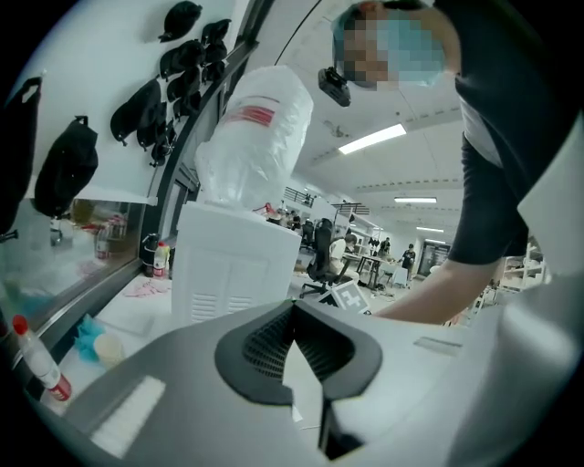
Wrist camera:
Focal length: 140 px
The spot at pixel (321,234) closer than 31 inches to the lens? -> No
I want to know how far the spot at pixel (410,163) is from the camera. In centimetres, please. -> That's 214.5 centimetres.
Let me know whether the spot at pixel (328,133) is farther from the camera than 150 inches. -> No
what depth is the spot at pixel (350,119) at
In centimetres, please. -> The camera is 175.9 centimetres from the spot at pixel (350,119).
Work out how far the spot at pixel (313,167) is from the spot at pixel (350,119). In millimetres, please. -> ~2029 millimetres
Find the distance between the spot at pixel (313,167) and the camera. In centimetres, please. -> Estimated at 375.9 centimetres.
